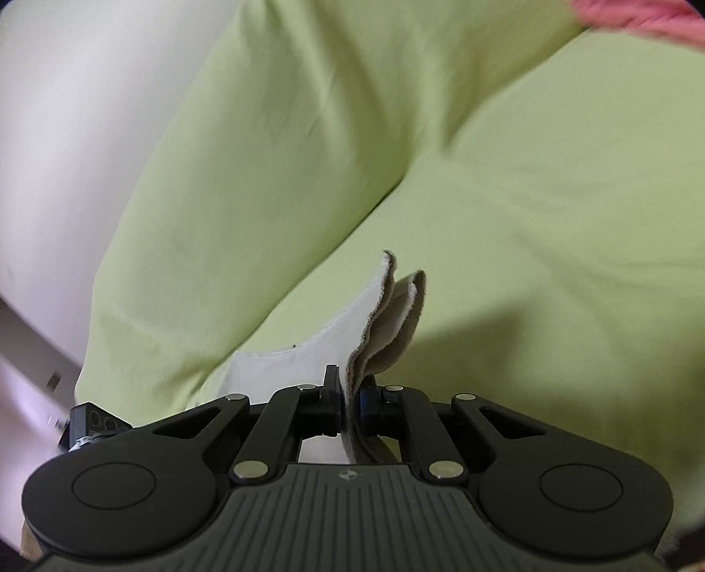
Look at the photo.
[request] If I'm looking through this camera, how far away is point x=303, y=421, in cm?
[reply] 8.9 centimeters
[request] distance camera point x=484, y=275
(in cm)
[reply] 24.8 centimeters
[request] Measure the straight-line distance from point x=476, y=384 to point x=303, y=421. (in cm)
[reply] 14.5 centimeters
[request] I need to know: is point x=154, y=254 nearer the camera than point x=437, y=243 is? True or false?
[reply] False
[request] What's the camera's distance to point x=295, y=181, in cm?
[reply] 54.7 centimeters
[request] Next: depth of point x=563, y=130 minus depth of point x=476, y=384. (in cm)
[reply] 4.8 centimeters
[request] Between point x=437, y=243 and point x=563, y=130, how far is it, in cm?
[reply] 18.5 centimeters
